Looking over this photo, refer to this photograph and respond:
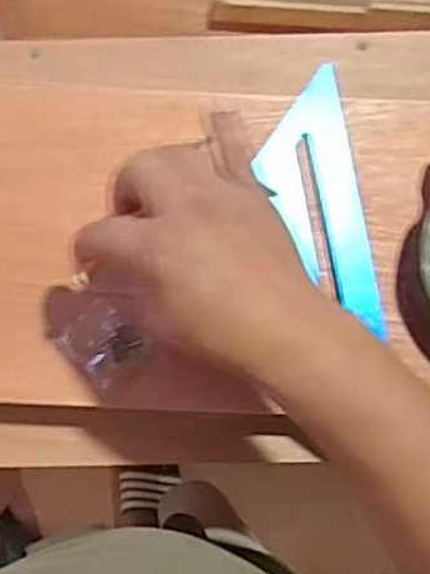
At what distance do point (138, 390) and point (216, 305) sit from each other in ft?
0.42

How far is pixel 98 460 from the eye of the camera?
50.8 cm

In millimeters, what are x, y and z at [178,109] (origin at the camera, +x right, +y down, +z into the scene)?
(-25, -114, 502)

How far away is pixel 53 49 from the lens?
0.55 meters

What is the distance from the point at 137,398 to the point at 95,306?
0.06 meters

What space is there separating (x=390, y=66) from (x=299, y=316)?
268 mm

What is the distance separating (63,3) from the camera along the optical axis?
1399 mm

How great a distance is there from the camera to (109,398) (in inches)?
18.43

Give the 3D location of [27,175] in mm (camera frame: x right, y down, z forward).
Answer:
(-123, -73, 485)

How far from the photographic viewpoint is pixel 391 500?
1.212 feet

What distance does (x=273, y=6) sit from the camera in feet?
4.71

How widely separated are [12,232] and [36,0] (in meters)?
1.05

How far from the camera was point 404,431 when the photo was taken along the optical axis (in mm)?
361

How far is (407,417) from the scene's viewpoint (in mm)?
363

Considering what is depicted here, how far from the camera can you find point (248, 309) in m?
0.37

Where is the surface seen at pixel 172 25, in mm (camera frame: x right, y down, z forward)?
(-84, -476, 1428)

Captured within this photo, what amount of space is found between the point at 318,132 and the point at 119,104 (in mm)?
130
